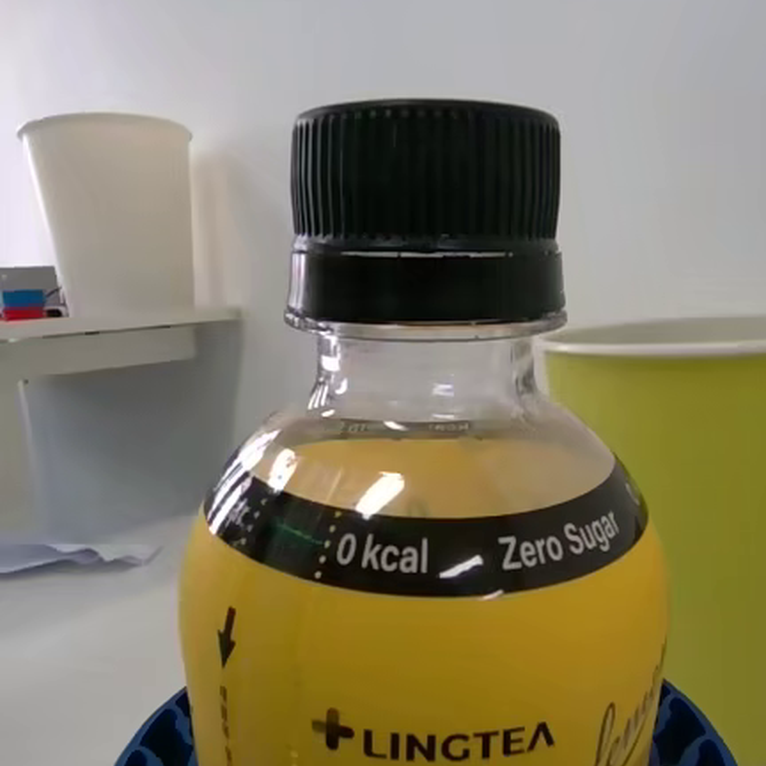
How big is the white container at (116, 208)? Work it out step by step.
Physical size ≈ 23.7 cm
Edge pixels: (104, 113), (108, 315)
Apparent size = sqrt((108 - 104)^2 + (315 - 113)^2) = 202 px
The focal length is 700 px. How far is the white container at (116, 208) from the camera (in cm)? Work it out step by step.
Distance from the camera = focal length * physical size / apparent size = 700 * 23.7 / 202 = 82.1 cm
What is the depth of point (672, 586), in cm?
31.2
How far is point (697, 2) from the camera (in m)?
0.424
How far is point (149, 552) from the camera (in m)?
0.765
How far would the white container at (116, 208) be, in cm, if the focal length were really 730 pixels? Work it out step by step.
Distance from the camera = focal length * physical size / apparent size = 730 * 23.7 / 202 = 85.6 cm
